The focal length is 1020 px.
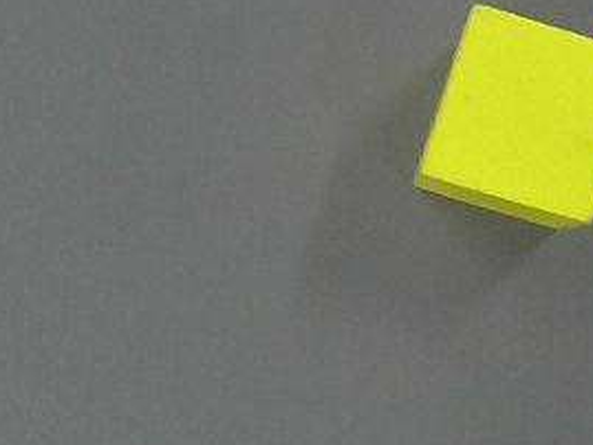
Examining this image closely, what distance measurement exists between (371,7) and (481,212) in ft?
0.24

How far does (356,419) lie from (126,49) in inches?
5.37

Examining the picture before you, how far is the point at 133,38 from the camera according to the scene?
33.1 centimetres

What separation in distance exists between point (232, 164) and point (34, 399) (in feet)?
0.32

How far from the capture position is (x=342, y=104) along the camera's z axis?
0.33 meters

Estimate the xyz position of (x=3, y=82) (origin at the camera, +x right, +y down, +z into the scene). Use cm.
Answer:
(-8.9, -4.3, 33.4)

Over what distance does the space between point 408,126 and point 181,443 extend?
12.3 cm

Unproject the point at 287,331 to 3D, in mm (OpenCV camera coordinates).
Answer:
(-3, 35, 327)

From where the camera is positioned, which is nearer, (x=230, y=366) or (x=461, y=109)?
(x=461, y=109)

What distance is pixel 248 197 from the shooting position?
1.076 feet

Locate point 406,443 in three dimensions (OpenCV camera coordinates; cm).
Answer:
(3.5, 7.1, 32.4)

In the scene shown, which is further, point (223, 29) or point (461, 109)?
point (223, 29)

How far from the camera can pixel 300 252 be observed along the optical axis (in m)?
0.33

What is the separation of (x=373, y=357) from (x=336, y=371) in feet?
0.04

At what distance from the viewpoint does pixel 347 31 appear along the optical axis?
1.070 feet

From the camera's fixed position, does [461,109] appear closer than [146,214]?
Yes

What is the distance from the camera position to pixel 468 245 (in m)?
0.32

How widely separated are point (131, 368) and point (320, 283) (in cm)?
6.5

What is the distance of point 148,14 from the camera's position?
0.33 meters

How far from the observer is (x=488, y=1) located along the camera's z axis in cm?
32.3

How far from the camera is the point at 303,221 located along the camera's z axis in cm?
32.7
